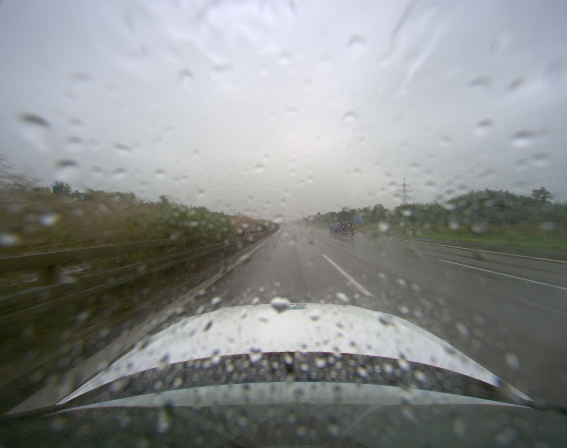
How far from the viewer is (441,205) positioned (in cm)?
2837

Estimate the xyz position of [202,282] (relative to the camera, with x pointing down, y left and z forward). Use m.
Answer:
(1.61, 2.30, 5.76)

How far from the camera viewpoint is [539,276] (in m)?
5.62

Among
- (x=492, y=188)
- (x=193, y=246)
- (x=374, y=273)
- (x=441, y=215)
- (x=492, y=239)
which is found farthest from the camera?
(x=441, y=215)

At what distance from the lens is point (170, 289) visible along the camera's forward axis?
16.3 feet

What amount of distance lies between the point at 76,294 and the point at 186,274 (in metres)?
2.97

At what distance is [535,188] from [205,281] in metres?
25.5

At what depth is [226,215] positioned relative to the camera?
37.4 feet

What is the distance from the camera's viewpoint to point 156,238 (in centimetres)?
554

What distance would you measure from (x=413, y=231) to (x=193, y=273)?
29.8 meters

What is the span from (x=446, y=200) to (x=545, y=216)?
10.6 metres

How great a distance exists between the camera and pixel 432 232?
2445 cm

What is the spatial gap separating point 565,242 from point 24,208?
861 inches

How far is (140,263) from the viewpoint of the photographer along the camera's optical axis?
4.76 metres

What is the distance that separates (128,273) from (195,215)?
347 centimetres

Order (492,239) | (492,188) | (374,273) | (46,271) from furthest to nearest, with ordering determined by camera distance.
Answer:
1. (492,188)
2. (492,239)
3. (374,273)
4. (46,271)

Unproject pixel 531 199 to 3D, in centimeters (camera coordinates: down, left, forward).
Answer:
(-182, -1942, 1692)

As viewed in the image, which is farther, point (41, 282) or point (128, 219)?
point (128, 219)

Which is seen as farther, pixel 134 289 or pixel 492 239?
pixel 492 239

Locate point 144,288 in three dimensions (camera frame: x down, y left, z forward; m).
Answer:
(1.44, 3.17, 4.70)

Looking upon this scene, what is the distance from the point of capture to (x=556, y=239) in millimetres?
13071

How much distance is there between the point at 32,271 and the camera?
3077 mm

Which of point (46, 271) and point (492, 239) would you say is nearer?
point (46, 271)
